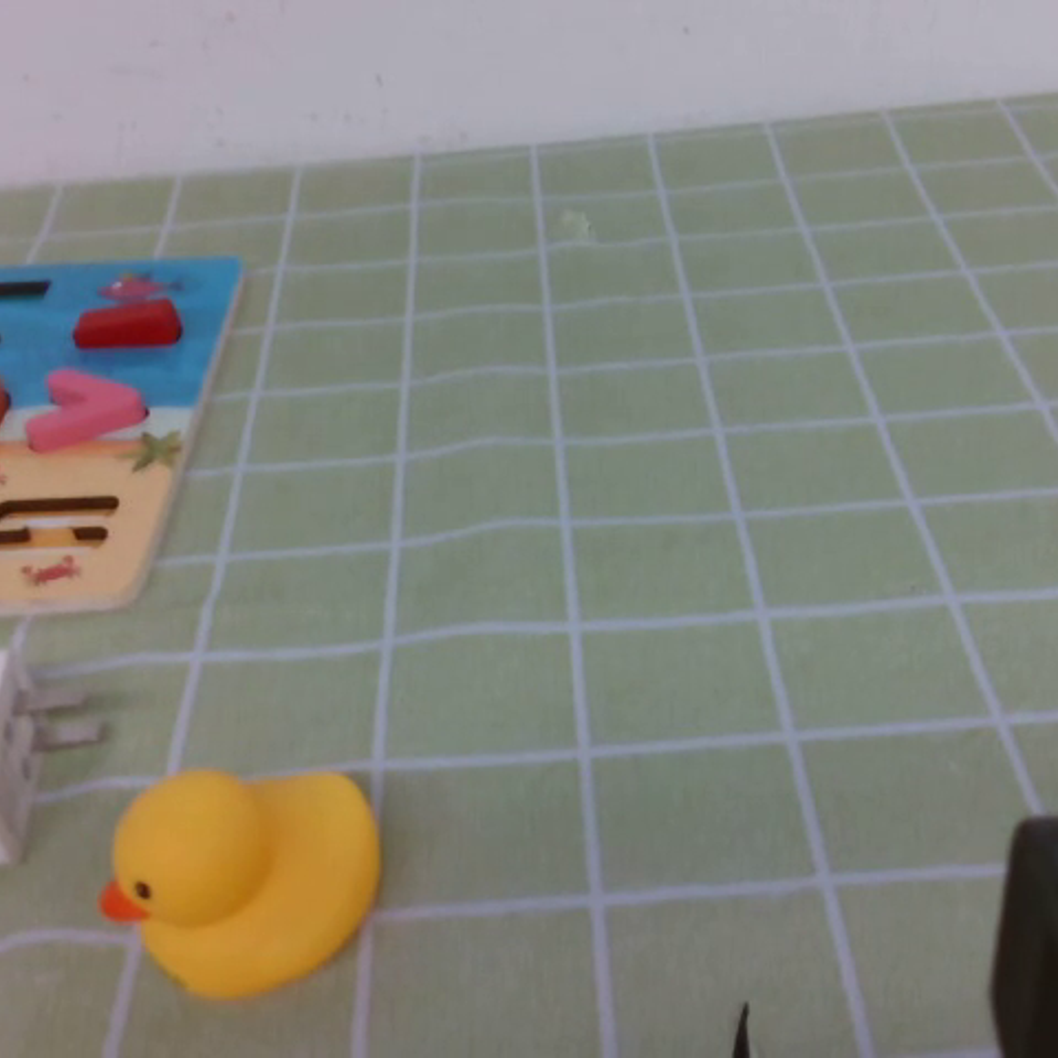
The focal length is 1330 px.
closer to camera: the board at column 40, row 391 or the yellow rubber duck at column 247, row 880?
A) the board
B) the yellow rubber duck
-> B
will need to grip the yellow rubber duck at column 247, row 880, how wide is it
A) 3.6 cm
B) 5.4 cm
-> B
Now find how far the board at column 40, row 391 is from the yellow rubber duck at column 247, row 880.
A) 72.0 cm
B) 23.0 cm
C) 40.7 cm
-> B
